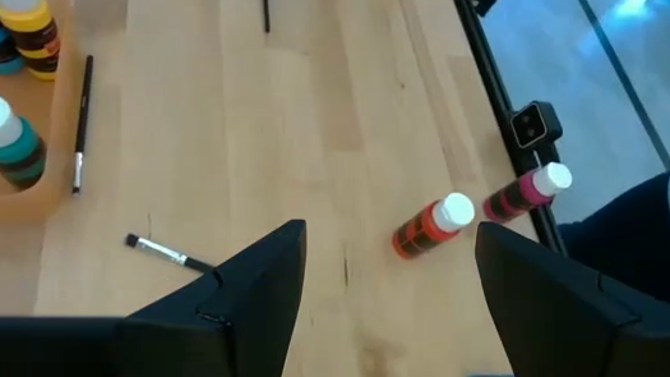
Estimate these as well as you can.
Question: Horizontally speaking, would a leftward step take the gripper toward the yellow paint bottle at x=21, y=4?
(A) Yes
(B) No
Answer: (A) Yes

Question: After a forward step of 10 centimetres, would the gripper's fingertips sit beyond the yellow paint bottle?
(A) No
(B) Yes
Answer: (A) No

